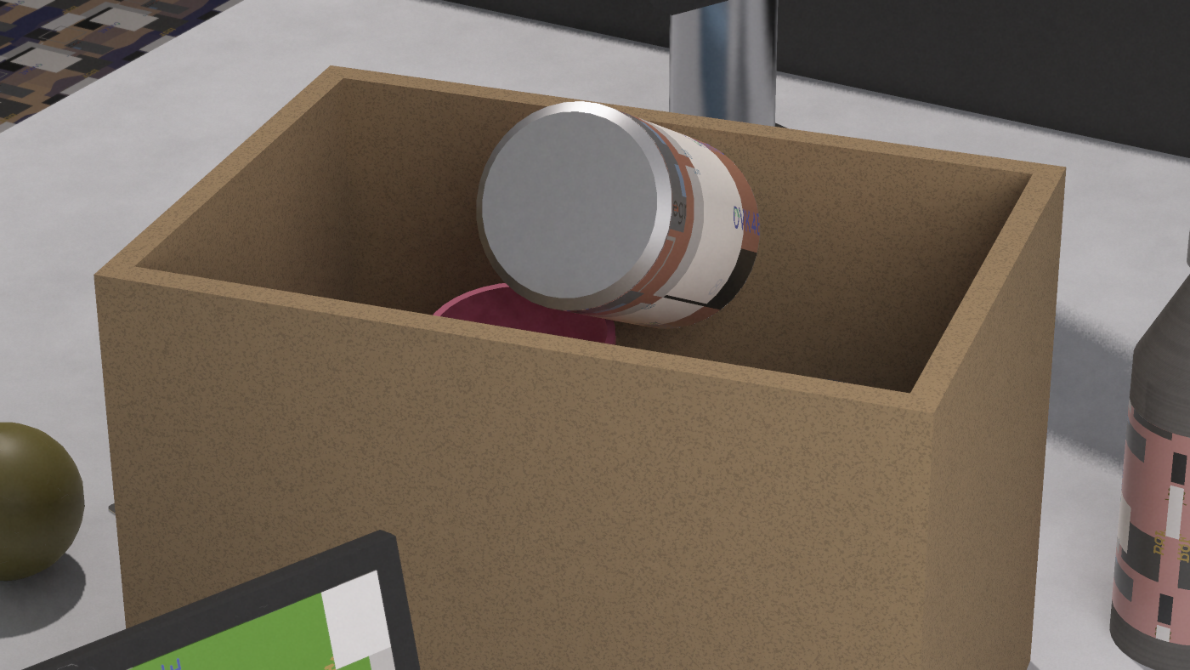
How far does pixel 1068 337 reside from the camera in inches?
58.55

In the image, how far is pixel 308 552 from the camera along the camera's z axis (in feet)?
3.550

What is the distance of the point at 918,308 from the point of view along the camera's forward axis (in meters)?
1.172

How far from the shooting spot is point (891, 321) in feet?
3.866

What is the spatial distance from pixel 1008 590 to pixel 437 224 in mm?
272

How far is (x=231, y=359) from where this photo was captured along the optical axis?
1.056 meters

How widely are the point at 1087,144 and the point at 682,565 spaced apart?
0.729 meters

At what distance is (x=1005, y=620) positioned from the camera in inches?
45.85

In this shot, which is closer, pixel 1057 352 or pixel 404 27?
pixel 1057 352

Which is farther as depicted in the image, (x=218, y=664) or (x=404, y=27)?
(x=404, y=27)

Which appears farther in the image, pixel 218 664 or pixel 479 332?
pixel 479 332

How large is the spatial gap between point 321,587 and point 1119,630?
0.446m

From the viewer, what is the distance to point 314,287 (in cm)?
122.0

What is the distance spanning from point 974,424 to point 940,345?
43 millimetres

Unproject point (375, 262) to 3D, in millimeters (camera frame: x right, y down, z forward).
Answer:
(-90, -30, 1249)

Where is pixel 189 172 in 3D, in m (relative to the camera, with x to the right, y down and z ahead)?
(-0.221, -0.089, 1.665)

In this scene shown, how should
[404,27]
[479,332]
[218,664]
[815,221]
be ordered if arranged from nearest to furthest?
1. [218,664]
2. [479,332]
3. [815,221]
4. [404,27]

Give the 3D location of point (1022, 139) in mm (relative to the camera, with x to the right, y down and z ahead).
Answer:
(238, -109, 1697)

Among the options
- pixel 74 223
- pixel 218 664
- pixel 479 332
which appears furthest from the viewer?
pixel 74 223

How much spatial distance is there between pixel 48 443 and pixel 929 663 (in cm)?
42.9

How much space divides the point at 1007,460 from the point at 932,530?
123mm

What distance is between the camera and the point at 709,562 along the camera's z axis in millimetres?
1025

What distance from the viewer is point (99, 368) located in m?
1.464
